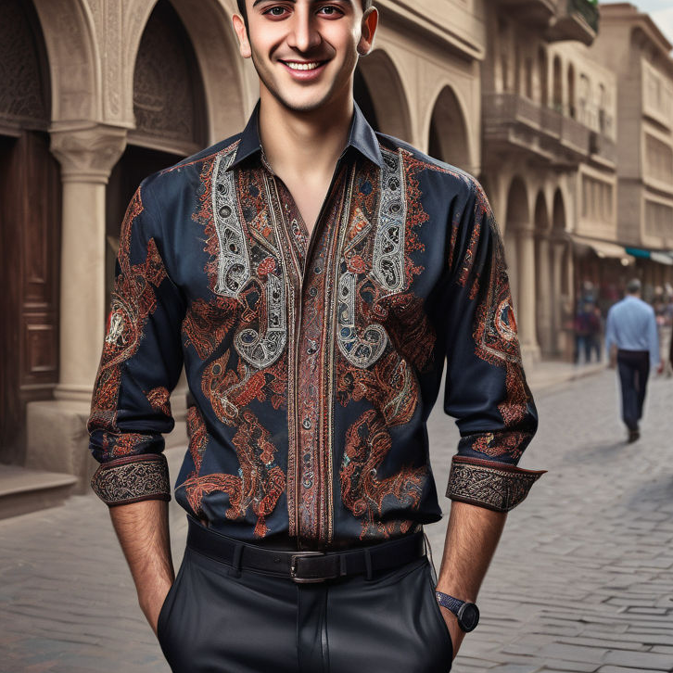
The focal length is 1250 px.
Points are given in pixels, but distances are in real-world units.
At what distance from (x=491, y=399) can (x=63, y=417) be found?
27.8ft

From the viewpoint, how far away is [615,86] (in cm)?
4881

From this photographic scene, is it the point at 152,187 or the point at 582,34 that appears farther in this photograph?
the point at 582,34

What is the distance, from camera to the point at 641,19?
54.2 m

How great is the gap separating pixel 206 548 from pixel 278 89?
0.78 m

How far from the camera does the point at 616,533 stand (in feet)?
28.7

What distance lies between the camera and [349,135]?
2205mm

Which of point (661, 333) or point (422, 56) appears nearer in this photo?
point (422, 56)

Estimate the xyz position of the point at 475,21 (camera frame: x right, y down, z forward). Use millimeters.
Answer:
(2433, -5524, 21931)

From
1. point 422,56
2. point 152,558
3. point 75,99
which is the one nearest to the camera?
point 152,558

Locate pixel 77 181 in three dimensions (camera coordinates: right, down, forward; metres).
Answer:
(-2.20, -1.32, 10.58)

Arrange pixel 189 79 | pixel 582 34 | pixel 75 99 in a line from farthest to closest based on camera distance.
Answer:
pixel 582 34, pixel 189 79, pixel 75 99

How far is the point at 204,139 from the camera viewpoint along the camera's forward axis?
13.1 meters

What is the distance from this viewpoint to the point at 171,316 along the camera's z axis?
222cm

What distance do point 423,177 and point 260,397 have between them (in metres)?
0.49

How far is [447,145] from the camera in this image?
21402 mm

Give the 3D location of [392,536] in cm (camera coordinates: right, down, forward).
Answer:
(9, 33, 207)

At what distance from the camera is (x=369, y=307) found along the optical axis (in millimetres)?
2101

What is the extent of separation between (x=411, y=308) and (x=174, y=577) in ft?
2.03

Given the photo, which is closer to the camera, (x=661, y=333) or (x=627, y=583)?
(x=627, y=583)

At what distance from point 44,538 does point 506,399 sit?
6.82 m

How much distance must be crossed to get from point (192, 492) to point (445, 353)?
0.51 meters

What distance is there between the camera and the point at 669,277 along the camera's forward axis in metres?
69.0
